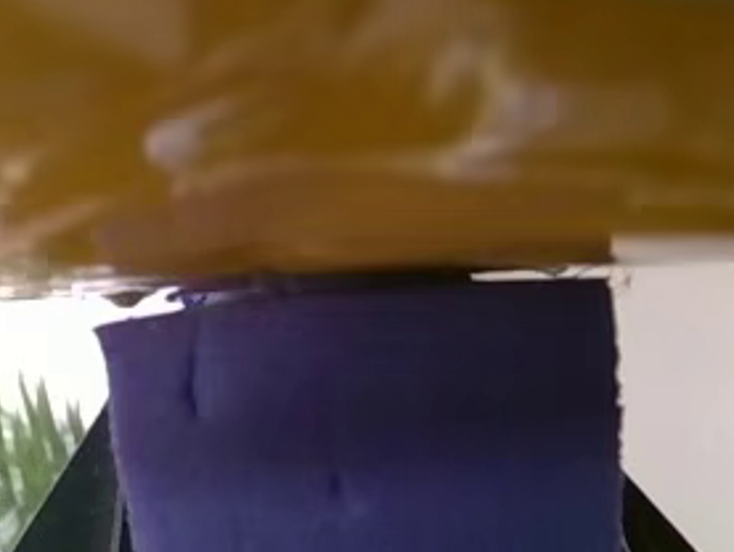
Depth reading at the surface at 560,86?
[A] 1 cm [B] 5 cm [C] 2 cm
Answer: B
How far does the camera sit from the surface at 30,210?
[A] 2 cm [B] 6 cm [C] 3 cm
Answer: B
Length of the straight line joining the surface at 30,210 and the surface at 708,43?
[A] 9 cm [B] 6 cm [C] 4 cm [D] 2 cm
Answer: C
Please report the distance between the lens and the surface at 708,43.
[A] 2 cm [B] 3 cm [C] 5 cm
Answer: C
